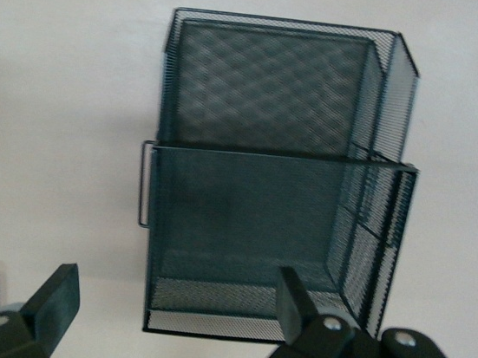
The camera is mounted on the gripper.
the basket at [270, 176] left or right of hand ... Right
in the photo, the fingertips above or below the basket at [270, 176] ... Below
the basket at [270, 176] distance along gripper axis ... 29.6 centimeters
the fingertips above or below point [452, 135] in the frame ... Below
